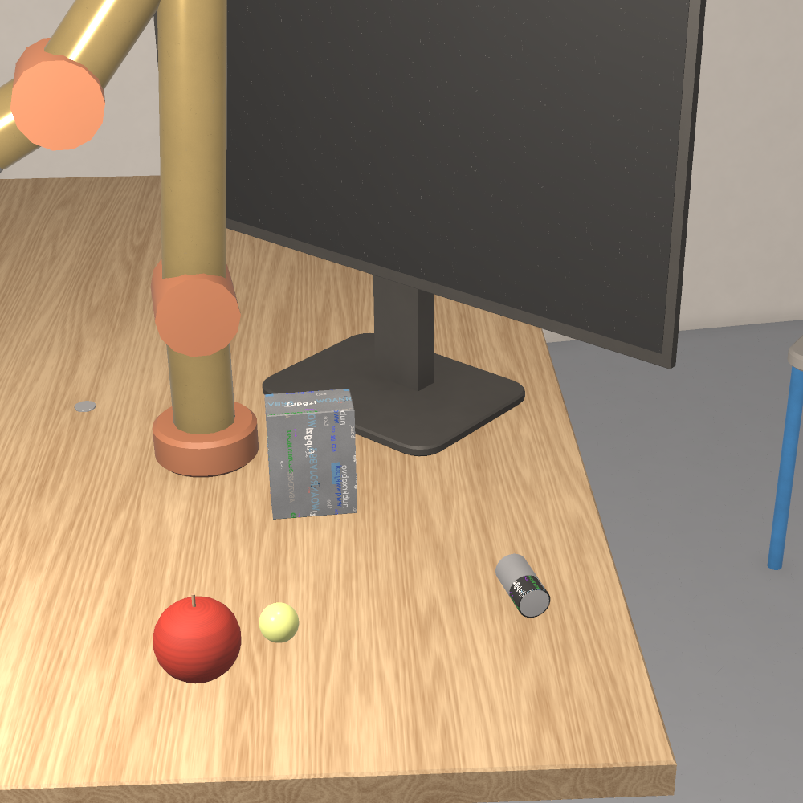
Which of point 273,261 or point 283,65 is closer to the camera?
point 283,65

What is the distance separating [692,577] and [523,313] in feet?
5.42

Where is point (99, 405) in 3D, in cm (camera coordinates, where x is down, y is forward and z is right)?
(0.4, 141.4, -29.3)

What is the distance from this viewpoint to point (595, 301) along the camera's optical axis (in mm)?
1217

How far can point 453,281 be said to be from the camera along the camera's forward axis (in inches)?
51.75

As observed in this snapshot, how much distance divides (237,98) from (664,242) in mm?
482

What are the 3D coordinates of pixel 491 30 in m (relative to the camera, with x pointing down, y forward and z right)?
(-0.302, 1.187, 0.073)

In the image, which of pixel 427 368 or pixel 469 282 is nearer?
pixel 469 282

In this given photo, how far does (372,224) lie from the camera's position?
1355 mm

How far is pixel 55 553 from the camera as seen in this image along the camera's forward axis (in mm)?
1182

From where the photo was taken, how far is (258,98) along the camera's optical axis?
1.39 metres

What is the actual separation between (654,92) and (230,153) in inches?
19.64

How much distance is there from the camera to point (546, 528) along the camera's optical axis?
120.7cm

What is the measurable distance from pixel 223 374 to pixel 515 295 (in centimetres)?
26.4

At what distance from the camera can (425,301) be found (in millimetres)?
1378

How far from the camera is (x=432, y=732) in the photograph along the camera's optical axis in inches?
38.63

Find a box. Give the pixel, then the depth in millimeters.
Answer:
[311, 453], 1199 millimeters

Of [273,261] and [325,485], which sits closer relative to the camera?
[325,485]

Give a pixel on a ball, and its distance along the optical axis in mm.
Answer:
(279,622), 1055 mm
